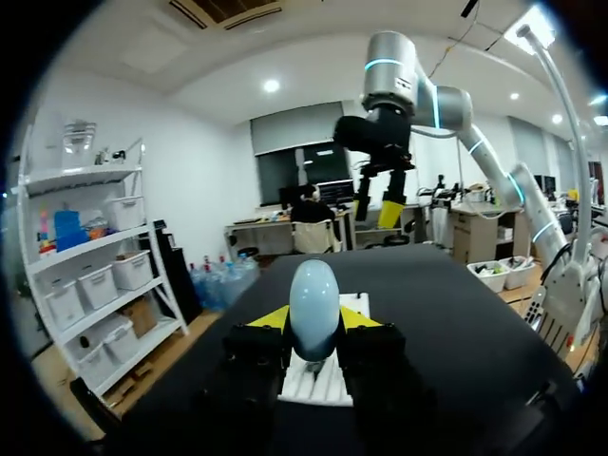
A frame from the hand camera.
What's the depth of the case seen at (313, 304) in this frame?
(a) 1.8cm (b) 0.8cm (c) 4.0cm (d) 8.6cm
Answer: d
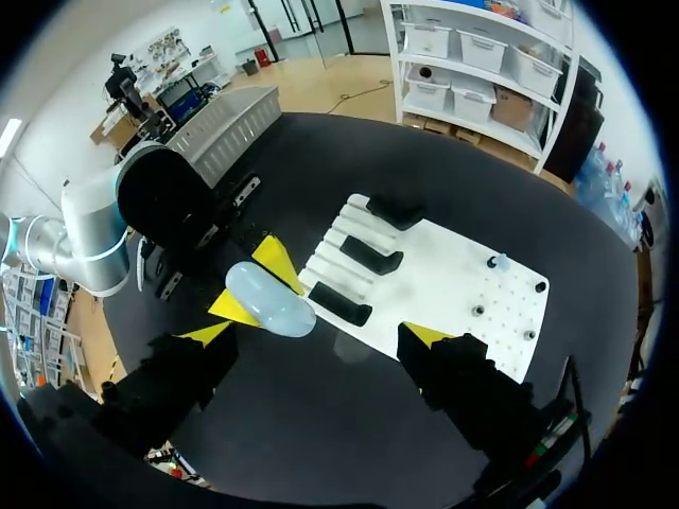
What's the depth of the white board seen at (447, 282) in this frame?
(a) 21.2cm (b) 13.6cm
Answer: a
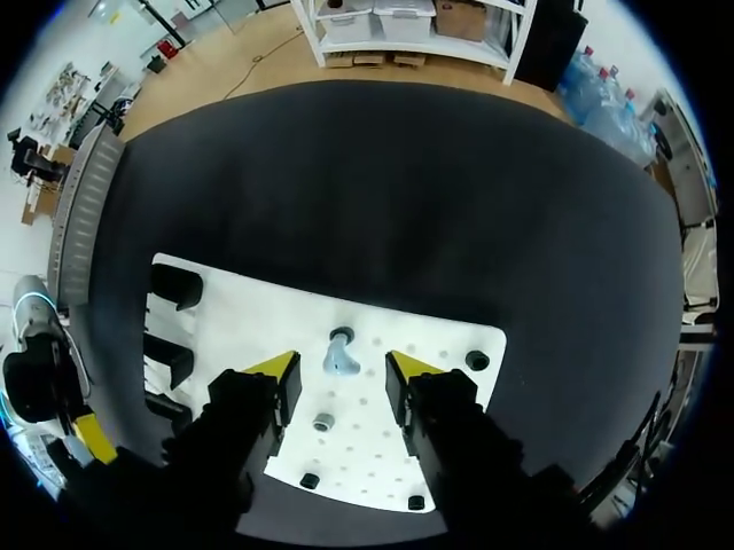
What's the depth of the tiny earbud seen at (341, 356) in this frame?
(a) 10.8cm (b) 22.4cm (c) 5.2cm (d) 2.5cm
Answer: a
